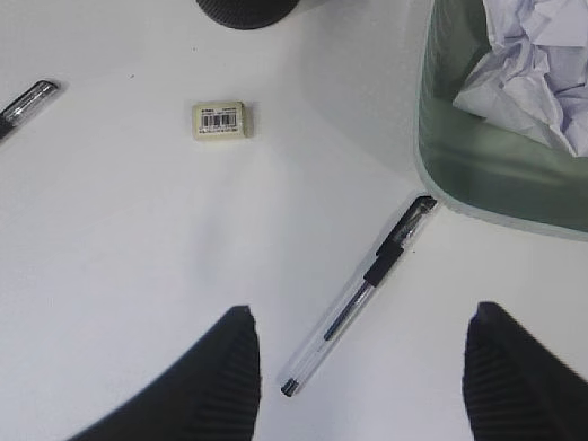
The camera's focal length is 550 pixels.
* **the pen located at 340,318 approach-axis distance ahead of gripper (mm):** 187
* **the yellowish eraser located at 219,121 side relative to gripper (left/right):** left
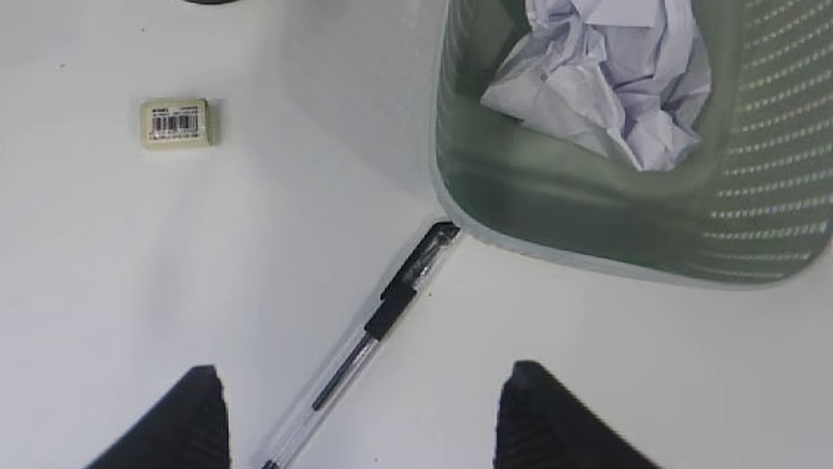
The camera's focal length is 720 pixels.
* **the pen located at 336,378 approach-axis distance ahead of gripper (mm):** 188
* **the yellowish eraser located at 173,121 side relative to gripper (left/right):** left
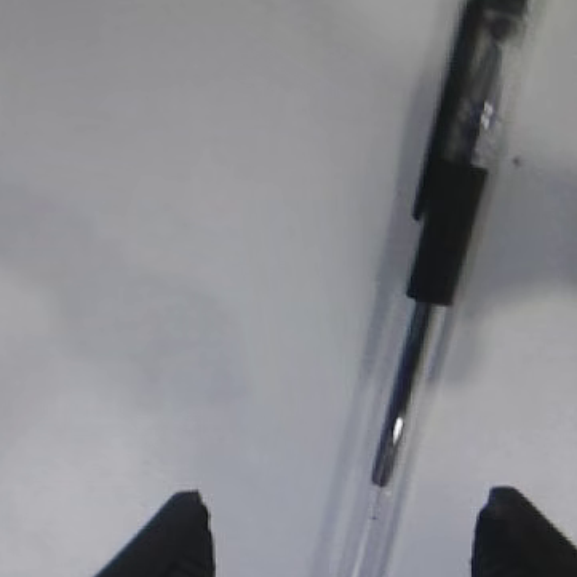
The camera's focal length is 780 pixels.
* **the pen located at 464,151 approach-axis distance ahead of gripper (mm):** 66
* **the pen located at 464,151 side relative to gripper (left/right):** right
